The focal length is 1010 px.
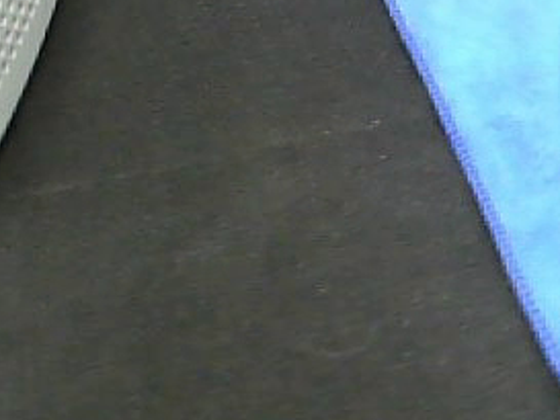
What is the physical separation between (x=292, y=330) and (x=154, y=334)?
2.24 inches

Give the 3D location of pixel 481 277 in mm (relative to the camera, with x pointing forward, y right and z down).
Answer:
(435, 86, 29)

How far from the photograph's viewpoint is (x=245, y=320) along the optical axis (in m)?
0.423

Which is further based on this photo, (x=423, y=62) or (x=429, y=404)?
(x=423, y=62)

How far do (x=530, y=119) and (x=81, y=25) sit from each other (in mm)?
239

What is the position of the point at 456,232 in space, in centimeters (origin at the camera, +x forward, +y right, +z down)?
(45.0, 7.8, 1.0)

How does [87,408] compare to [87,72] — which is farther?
[87,72]

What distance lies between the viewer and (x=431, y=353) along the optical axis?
0.413 metres

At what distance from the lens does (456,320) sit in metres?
0.422

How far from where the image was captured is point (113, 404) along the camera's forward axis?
40.0 cm

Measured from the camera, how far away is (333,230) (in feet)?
1.481

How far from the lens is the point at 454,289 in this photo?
0.431 meters

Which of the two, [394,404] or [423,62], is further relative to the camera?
[423,62]

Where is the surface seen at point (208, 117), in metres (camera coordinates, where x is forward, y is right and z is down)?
(0.494, -0.035, -0.045)

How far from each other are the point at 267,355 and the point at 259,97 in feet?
0.480

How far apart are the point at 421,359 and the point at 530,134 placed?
13.6 cm

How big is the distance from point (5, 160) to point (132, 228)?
76 mm

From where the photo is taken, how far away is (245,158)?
47.8 centimetres

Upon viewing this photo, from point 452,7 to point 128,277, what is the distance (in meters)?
0.234

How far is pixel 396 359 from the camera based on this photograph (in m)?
0.411

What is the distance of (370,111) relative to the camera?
496mm
